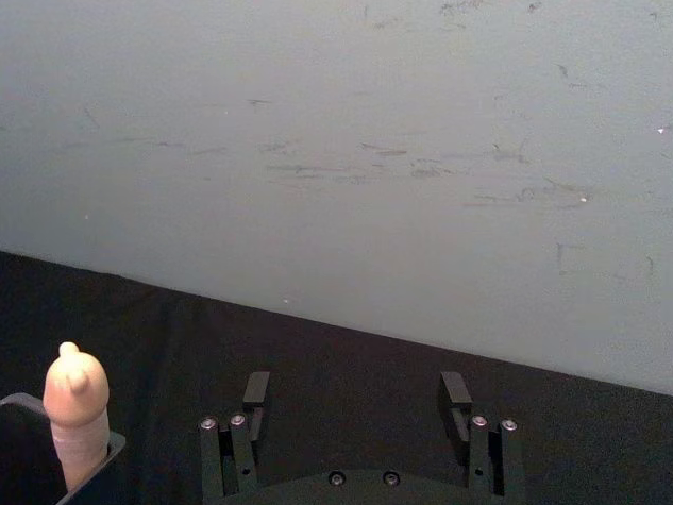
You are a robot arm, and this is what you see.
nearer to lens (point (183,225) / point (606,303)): point (606,303)
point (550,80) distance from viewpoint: 11.5 in
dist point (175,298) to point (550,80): 16.7 in
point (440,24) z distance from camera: 11.9 in
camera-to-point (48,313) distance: 18.2 in
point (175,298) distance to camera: 19.1 in
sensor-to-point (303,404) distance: 13.1 in
